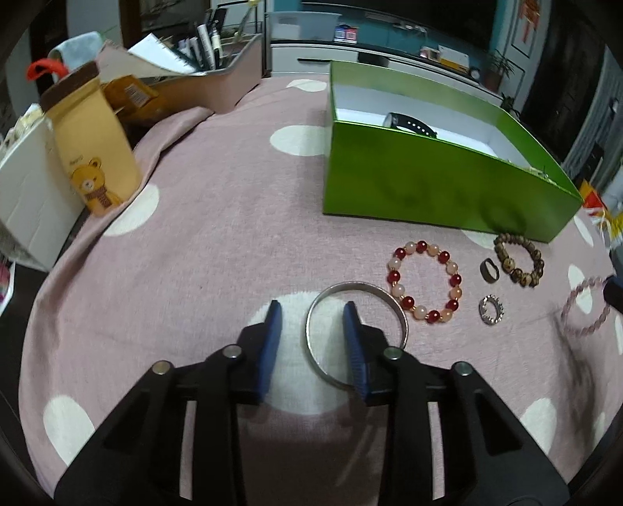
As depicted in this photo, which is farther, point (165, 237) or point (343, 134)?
point (165, 237)

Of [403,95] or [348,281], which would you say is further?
[403,95]

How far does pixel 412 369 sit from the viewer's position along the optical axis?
6.8cm

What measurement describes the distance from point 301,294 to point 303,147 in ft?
0.511

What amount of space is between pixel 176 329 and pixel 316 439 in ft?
0.320

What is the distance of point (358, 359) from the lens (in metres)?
0.081

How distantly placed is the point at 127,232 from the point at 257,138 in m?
0.162

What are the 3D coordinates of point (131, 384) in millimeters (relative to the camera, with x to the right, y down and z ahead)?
(-105, 80, 92)

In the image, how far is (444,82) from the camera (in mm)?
1346

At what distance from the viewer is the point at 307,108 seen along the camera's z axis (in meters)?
0.288

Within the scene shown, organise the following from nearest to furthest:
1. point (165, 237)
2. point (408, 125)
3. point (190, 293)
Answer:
point (190, 293)
point (165, 237)
point (408, 125)

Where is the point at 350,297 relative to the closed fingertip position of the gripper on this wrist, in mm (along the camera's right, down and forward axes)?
(23, -5, 6)

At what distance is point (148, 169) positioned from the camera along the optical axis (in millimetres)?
192

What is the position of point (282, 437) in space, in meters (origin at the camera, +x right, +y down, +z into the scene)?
(-0.014, 0.094, 0.089)

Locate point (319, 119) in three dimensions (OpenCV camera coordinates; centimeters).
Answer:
(1.0, -15.8, 26.8)

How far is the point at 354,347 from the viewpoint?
0.089 metres

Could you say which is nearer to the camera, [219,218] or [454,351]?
[454,351]

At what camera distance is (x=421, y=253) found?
158 mm

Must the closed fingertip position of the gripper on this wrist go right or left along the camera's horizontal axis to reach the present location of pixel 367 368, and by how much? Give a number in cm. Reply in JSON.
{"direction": "right", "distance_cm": 2.0}

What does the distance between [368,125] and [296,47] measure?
5.549 ft

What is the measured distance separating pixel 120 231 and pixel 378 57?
1.935m

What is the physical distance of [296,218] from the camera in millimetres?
169

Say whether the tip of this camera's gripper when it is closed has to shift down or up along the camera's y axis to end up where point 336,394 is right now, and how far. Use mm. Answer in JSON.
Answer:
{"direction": "down", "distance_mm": 40}

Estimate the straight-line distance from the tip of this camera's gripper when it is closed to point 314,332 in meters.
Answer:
0.014

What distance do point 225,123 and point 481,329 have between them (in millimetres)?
332

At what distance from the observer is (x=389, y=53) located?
4.046 ft

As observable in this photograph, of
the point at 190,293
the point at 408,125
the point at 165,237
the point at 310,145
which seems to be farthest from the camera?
the point at 408,125
